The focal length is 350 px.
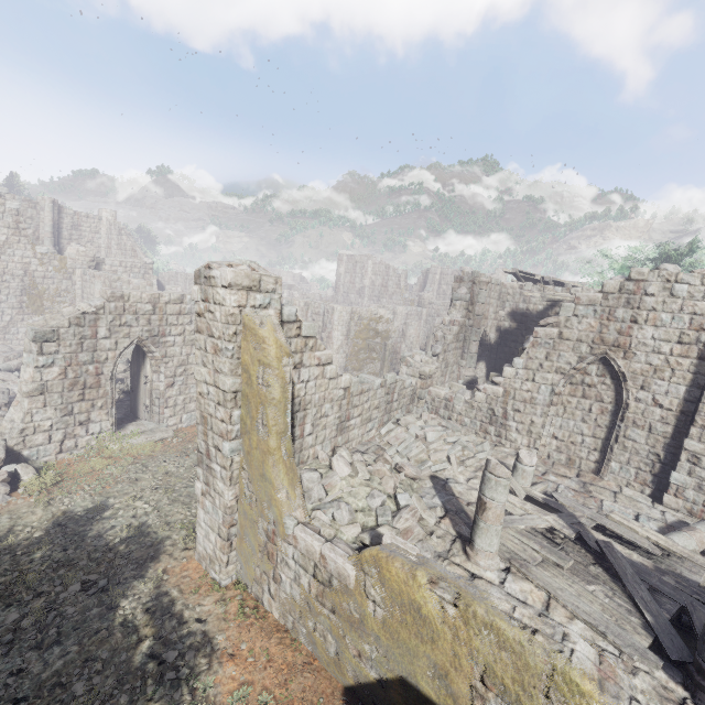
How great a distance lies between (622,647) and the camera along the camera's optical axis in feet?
19.2

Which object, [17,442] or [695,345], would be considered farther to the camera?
[17,442]

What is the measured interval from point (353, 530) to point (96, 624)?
17.9ft

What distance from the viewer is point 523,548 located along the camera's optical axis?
7.98 meters

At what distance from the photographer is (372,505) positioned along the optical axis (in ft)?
27.6

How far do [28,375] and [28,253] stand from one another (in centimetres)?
2055

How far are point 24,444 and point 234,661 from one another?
11.1 m

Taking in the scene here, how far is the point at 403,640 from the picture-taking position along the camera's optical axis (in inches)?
214

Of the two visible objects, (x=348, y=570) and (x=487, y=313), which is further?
(x=487, y=313)

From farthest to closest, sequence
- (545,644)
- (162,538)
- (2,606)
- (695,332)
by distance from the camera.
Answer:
1. (695,332)
2. (162,538)
3. (2,606)
4. (545,644)

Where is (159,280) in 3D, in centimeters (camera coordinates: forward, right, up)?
(4322, -2370, 885)

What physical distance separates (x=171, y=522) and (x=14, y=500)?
496 cm

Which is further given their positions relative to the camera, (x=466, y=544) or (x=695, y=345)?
(x=695, y=345)

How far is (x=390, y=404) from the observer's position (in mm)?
13883

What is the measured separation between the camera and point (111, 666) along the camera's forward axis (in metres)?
6.35

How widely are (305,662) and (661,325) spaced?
13.0m

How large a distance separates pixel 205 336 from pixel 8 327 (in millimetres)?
28828

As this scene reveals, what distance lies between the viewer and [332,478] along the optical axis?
893 centimetres

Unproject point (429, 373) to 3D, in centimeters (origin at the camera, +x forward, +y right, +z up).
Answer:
(1527, 332, -93)

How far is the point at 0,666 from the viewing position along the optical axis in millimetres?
6238

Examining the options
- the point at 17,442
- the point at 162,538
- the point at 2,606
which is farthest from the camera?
the point at 17,442

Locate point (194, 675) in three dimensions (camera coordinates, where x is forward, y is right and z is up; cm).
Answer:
(635, -285, -582)

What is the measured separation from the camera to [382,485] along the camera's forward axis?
9.21 meters
